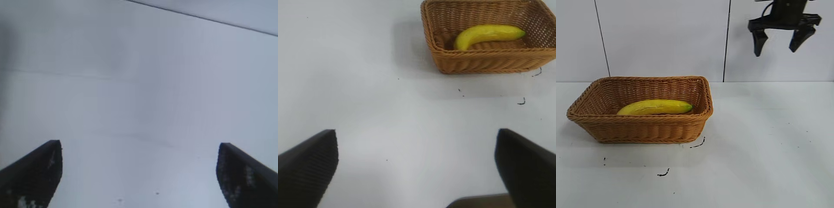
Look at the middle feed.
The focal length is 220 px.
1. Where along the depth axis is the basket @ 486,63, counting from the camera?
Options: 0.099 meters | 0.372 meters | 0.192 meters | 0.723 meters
0.372 meters
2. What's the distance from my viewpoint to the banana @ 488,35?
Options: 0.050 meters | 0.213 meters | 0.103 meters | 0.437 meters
0.437 meters
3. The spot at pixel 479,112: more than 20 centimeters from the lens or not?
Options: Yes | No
Yes
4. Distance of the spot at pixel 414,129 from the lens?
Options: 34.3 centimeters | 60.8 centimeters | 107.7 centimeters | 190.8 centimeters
34.3 centimeters
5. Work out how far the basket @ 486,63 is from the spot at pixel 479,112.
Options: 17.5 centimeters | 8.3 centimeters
8.3 centimeters
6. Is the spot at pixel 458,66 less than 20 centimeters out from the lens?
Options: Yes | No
No
